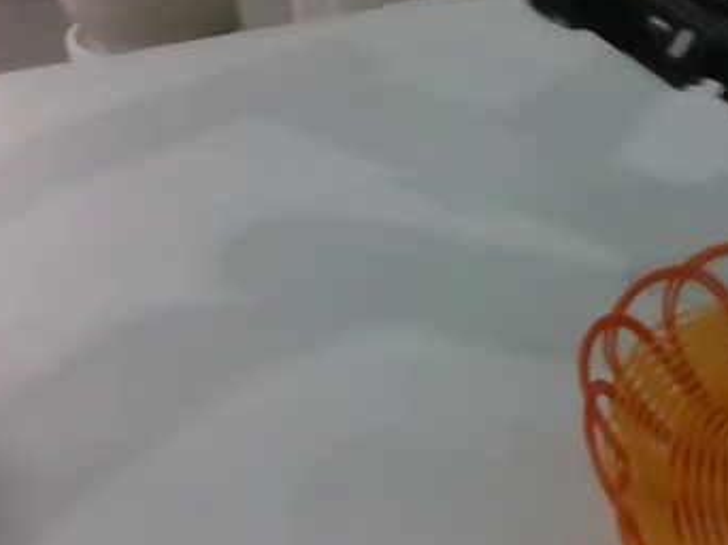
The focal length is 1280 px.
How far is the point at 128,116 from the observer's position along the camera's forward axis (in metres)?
0.647

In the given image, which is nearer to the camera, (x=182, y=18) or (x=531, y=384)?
(x=531, y=384)

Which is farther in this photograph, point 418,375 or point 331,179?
point 331,179

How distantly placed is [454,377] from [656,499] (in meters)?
0.102

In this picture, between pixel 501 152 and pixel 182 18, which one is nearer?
pixel 501 152

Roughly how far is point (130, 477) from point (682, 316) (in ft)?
0.575

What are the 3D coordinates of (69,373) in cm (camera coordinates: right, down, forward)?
(-10.1, 3.5, 46.1)

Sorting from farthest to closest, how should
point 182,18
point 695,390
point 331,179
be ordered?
point 182,18, point 331,179, point 695,390

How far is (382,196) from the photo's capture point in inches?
21.14

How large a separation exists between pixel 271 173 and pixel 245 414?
171 mm

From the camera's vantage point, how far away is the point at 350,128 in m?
0.599

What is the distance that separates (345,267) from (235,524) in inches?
5.49

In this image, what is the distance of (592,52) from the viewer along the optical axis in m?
0.636

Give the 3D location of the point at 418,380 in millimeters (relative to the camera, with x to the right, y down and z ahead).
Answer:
(18, 36, 426)

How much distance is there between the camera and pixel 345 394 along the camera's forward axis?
1.396 feet

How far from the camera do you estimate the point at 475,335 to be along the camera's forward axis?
443mm

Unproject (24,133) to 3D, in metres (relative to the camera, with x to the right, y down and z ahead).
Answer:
(-0.162, -0.067, 0.646)

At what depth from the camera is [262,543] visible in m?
0.372

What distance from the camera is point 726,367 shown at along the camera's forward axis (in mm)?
366

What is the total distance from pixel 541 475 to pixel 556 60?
0.309 m

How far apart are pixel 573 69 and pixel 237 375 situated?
0.871ft

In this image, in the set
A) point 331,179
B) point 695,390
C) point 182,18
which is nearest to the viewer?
point 695,390

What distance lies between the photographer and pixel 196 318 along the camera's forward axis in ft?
1.570
